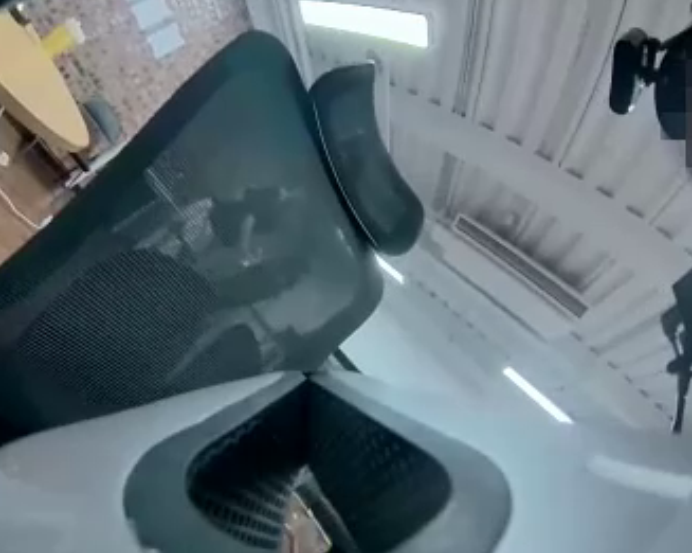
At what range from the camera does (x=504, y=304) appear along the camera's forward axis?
2.917 meters

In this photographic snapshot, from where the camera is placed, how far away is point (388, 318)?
412.4 centimetres

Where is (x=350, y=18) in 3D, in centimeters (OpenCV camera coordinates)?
(7.4, -154.3, 153.9)

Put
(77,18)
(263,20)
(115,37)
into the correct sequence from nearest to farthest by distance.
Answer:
(77,18)
(115,37)
(263,20)

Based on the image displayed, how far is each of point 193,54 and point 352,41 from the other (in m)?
1.325

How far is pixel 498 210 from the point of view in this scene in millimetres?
2566

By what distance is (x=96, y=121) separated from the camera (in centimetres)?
164.5

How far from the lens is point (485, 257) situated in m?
2.666

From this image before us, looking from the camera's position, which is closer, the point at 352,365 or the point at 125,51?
the point at 125,51

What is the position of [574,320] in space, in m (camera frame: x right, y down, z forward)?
(1.780, 0.408, 2.330)

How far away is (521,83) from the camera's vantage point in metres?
1.651

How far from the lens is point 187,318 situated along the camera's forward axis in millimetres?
341

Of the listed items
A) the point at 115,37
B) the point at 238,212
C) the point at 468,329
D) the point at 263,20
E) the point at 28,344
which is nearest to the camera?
the point at 28,344

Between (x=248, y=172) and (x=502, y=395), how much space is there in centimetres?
426.6

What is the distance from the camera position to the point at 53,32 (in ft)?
1.587

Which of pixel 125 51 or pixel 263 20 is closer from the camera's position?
pixel 125 51

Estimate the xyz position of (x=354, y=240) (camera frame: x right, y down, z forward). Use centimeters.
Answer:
(1.5, -6.0, 54.3)

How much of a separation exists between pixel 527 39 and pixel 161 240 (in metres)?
2.113

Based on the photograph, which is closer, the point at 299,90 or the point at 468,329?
the point at 299,90

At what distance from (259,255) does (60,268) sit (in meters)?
0.231

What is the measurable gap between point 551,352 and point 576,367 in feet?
1.146

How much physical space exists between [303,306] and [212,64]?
35.8cm

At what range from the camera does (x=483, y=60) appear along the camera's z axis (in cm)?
170.5
